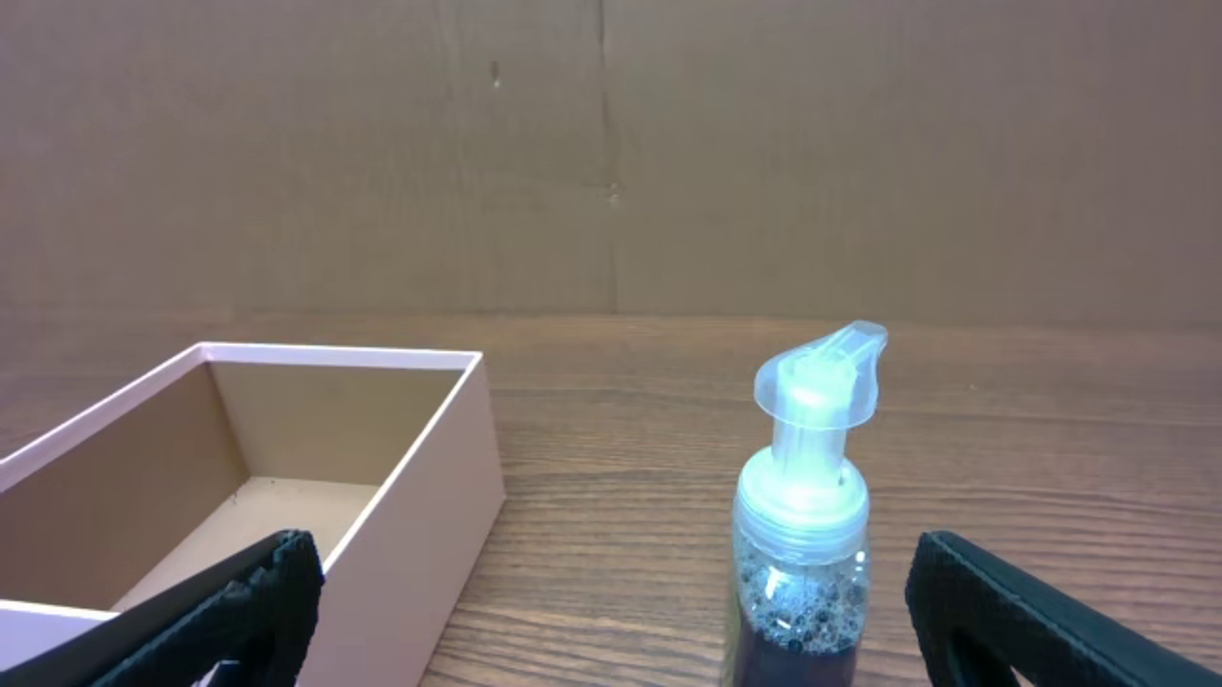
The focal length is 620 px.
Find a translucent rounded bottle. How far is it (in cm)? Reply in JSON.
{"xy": [799, 598], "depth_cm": 18.5}
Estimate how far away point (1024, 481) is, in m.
0.38
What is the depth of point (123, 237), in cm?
69.5
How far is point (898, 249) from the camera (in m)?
0.57
